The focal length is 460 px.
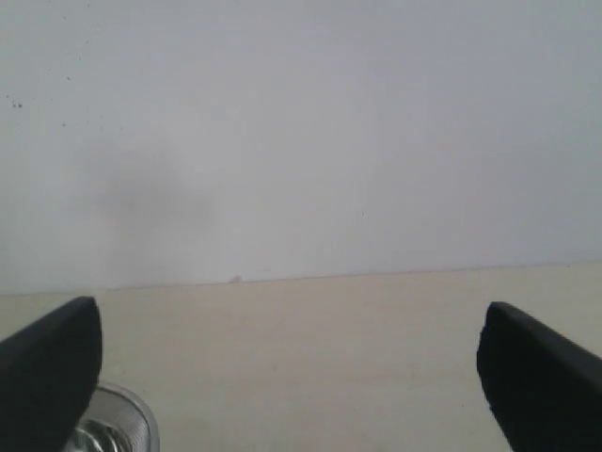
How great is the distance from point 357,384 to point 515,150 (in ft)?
1.259

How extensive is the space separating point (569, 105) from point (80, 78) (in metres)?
0.666

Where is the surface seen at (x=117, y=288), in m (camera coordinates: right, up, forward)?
(-0.304, -0.139, 0.778)

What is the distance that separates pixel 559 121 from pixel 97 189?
0.670m

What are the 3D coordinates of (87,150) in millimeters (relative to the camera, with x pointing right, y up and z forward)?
(-322, 83, 707)

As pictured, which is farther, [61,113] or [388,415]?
[61,113]

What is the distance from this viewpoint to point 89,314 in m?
0.098

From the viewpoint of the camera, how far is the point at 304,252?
71.2 centimetres

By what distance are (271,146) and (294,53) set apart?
0.132 metres

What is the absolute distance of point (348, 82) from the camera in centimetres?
62.5

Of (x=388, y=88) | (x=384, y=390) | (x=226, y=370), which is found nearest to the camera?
(x=384, y=390)

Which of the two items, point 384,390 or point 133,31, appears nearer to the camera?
point 384,390

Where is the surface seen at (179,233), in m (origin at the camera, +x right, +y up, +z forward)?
(-0.190, -0.044, 0.730)

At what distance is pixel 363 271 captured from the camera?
70.9 centimetres

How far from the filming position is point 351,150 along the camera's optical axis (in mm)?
656

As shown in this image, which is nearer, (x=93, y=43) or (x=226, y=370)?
(x=226, y=370)

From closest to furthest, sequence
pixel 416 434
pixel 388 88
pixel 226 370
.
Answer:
pixel 416 434
pixel 226 370
pixel 388 88

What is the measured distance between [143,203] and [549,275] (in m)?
0.592

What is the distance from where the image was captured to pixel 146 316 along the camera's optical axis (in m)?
0.659

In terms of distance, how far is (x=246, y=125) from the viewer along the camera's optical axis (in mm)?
662

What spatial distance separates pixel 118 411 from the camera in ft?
1.252

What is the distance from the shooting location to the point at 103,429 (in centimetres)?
36.7

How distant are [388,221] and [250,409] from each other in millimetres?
342
